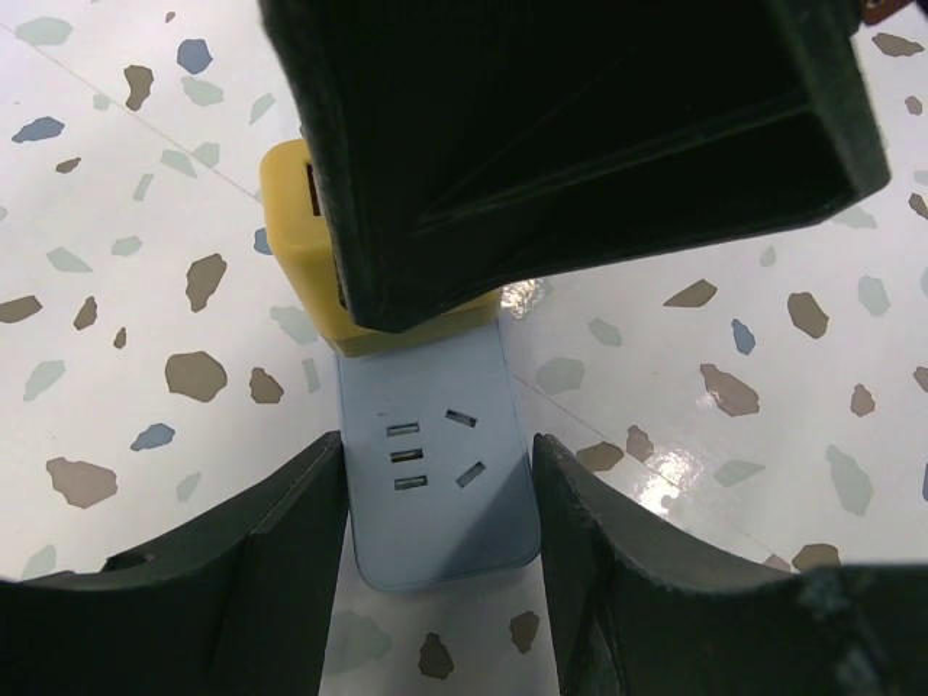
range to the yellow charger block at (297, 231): 9.2 centimetres.
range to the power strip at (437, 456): 13.4 centimetres.
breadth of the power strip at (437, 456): 4.2 centimetres.
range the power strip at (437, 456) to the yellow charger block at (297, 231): 6.4 centimetres.
